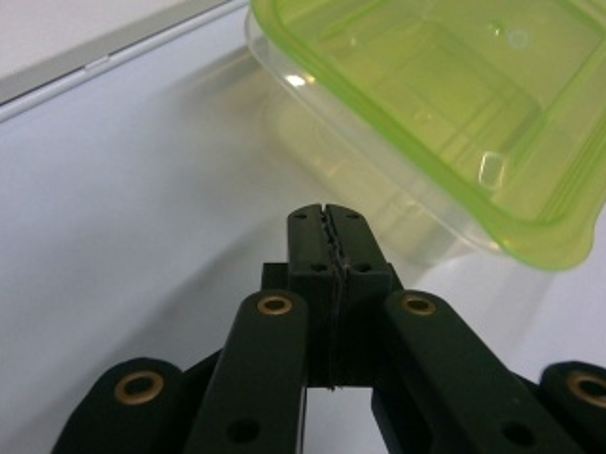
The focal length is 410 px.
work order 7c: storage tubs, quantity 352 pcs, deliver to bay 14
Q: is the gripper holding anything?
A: no, there's nothing visible between its fingers.
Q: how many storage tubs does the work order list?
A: it lists 352 pcs.
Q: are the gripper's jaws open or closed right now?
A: the jaws are closed, with the two tips pressed together.
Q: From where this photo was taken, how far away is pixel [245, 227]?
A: 13.5 centimetres.
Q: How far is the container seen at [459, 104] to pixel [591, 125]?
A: 7.1 centimetres.
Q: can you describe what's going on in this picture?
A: a black gripper with brass-coloured rings at its joints reaches in from the bottom over a pale, smooth surface. a clear plastic container with a translucent green lid sits at the upper right, and the edge of a flat whitish object shows in the top left corner.
